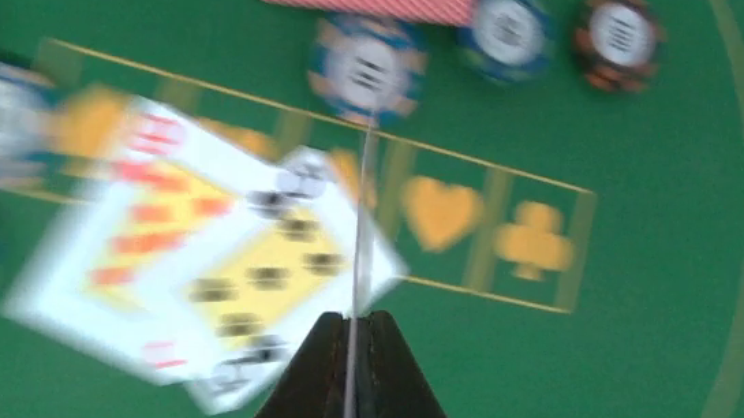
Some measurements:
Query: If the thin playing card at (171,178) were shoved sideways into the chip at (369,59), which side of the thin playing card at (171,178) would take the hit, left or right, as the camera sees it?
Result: right
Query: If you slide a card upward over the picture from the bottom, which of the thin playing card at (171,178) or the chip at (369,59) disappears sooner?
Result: the thin playing card
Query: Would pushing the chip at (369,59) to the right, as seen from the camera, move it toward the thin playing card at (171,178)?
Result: no
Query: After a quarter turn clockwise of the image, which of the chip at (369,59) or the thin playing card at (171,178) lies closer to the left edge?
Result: the thin playing card
